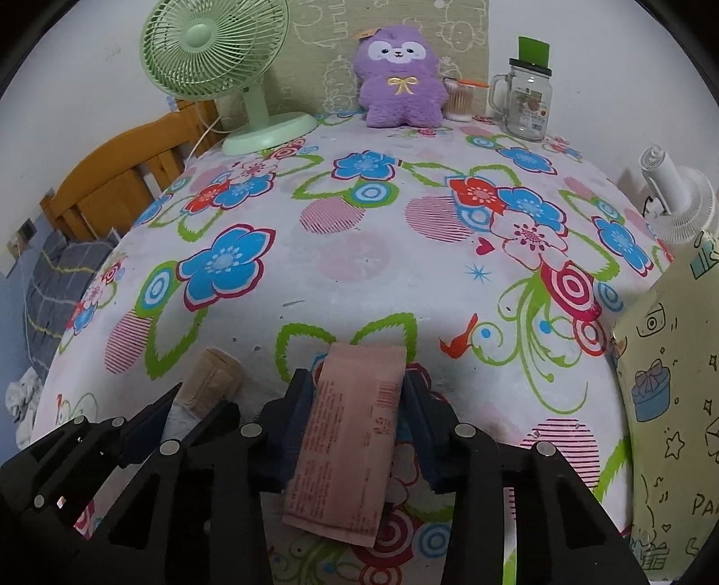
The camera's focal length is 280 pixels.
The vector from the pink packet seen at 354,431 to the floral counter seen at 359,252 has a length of 12 cm.
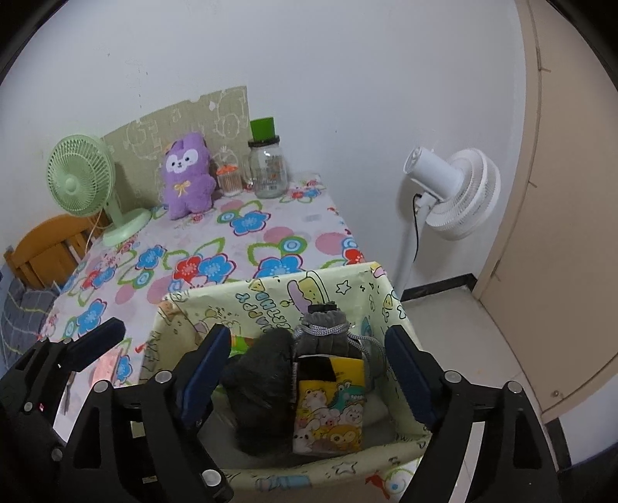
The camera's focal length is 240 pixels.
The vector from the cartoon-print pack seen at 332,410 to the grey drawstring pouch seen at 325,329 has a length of 6 cm.
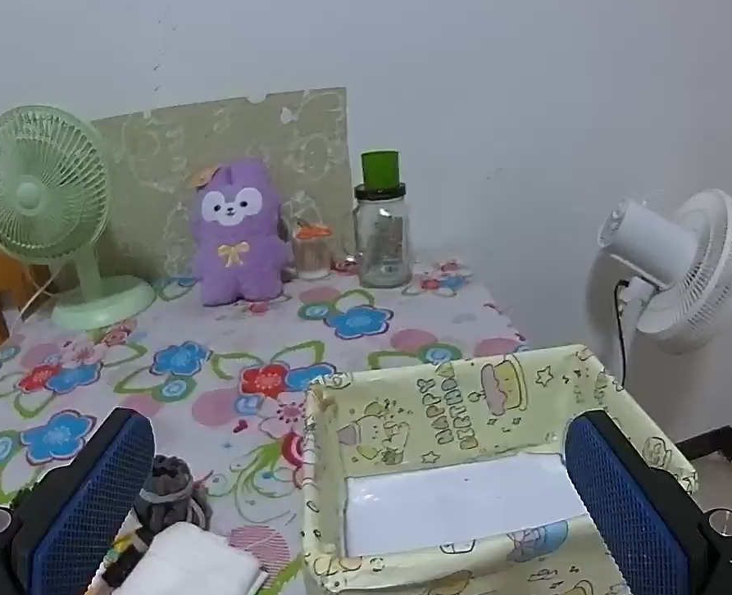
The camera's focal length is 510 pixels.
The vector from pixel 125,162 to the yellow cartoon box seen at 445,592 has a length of 78 cm.
